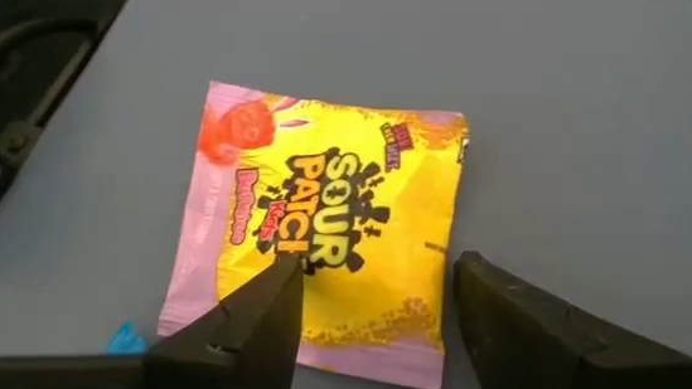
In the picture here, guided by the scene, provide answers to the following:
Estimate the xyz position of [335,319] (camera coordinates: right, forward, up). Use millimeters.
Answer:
(-3, 102, -31)

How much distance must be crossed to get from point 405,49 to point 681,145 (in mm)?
82

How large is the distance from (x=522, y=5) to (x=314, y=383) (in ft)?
0.433

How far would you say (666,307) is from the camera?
0.092m

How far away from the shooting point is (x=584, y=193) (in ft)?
0.348

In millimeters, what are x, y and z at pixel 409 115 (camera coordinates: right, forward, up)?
(17, 111, 21)

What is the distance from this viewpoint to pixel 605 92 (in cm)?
11.6

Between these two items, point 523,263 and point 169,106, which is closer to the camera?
point 523,263

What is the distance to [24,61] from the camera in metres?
0.170

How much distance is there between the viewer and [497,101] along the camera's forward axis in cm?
12.2

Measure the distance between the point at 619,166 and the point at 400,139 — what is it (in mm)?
58

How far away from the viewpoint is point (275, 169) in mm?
118

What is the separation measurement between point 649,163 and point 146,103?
0.541 ft

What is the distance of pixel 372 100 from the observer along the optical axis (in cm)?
13.1

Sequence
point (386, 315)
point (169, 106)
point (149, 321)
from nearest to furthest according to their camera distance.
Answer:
point (386, 315) → point (149, 321) → point (169, 106)

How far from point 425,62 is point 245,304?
98mm

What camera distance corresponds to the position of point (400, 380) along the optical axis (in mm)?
96

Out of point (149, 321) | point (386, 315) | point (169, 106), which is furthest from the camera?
point (169, 106)

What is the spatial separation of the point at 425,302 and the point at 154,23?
161mm

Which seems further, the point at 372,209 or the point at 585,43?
the point at 585,43

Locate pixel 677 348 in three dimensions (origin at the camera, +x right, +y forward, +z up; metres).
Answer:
(0.073, 0.088, -0.034)

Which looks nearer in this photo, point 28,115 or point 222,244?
point 222,244

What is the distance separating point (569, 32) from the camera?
0.414 feet
